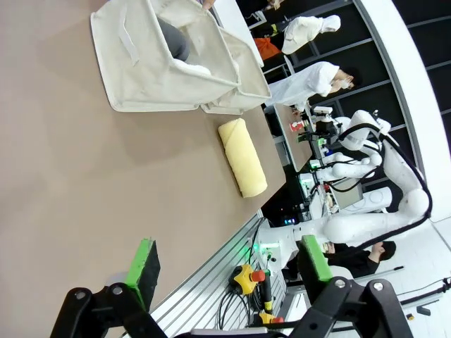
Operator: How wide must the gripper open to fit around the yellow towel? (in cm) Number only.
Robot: 7.9
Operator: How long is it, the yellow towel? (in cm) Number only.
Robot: 20.8
